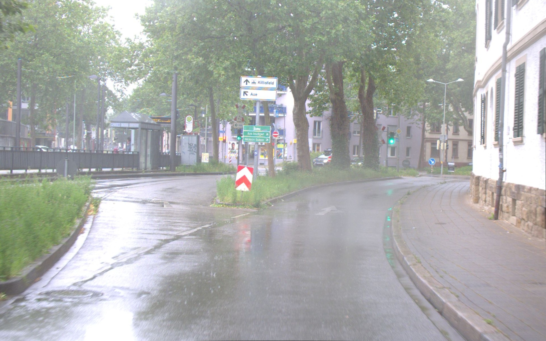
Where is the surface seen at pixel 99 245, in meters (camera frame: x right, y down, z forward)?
(-2.71, 1.23, 15.35)

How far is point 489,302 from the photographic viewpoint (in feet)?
31.6

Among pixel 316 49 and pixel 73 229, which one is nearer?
pixel 73 229

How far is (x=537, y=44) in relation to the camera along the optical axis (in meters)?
19.4

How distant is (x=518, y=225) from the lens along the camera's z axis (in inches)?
801

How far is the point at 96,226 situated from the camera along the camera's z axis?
18719 mm

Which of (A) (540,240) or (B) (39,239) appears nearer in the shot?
(B) (39,239)

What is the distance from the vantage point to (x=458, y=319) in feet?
29.3

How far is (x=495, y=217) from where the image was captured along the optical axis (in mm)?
23351

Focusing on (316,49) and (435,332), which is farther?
(316,49)

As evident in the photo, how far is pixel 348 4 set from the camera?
38449mm

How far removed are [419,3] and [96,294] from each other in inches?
1805

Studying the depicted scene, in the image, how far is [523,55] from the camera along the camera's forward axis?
2146 cm

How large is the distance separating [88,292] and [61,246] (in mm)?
3321

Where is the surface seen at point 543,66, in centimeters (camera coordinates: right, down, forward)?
(525, -192, 1880)

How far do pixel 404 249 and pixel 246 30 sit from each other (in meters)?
20.4

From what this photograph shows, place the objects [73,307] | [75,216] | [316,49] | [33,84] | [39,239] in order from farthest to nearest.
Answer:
[33,84] → [316,49] → [75,216] → [39,239] → [73,307]

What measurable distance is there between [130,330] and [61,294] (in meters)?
2.44

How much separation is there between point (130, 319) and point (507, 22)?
1845 centimetres

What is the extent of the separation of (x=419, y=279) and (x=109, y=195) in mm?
12710

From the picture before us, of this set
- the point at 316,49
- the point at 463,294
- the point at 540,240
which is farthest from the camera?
the point at 316,49

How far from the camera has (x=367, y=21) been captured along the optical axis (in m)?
46.5

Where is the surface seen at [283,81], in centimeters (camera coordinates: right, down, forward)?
(44, -312, 3562)
